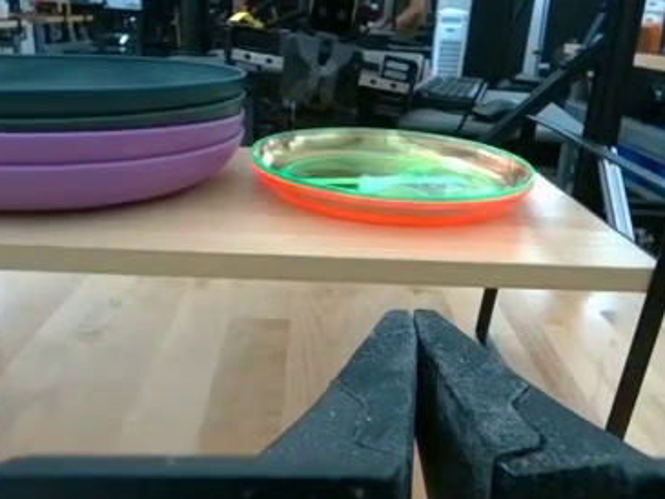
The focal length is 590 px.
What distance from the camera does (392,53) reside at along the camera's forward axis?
0.554m

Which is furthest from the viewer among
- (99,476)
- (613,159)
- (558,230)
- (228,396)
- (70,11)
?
(70,11)

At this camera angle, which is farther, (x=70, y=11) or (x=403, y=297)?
(x=70, y=11)

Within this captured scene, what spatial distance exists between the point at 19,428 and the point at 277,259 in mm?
219

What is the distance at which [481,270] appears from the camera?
0.804 ft

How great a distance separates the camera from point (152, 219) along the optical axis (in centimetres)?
26.6

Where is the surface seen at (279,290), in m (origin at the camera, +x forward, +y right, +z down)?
(0.528, -0.046, 0.036)

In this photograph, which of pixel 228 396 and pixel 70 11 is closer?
pixel 228 396

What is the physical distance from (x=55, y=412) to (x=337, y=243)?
22.8 centimetres

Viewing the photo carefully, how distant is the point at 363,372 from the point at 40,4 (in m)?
3.975

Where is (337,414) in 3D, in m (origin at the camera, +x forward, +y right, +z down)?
(0.068, 0.001, 0.019)

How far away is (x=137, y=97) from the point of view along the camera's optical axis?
9.77 inches

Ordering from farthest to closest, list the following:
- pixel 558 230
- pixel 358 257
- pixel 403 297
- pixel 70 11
pixel 70 11 > pixel 403 297 > pixel 558 230 > pixel 358 257

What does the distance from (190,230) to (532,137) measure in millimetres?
685

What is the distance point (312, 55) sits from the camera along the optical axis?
51.5 centimetres

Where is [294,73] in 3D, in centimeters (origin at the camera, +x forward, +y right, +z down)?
(51.4, -3.3, -15.3)

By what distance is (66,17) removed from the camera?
11.019 ft

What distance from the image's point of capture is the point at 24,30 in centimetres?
325.9

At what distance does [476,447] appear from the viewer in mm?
65

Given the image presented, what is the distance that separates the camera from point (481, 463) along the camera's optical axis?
63 mm

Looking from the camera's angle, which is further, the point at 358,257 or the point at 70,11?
the point at 70,11

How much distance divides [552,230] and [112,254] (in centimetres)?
20.0
